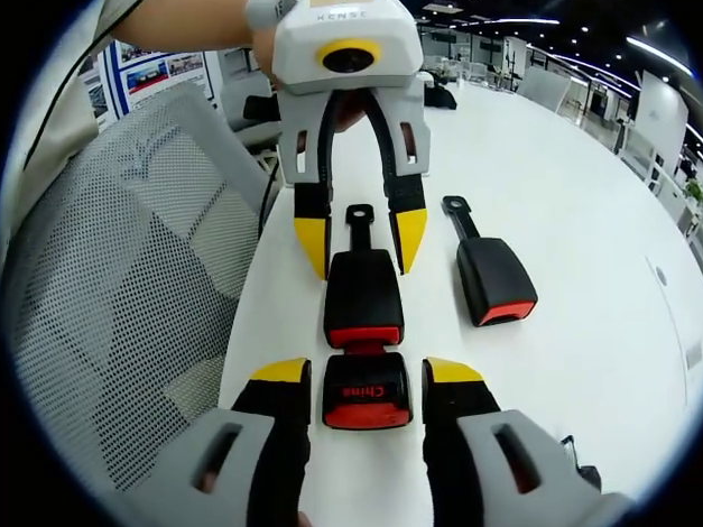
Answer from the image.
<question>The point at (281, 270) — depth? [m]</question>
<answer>0.21</answer>
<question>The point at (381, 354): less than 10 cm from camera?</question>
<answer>no</answer>
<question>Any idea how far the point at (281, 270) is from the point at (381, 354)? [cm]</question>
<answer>12</answer>
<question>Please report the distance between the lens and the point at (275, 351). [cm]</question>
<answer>16</answer>
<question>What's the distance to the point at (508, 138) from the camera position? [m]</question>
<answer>0.40</answer>
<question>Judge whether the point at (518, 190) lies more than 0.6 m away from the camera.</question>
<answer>no</answer>
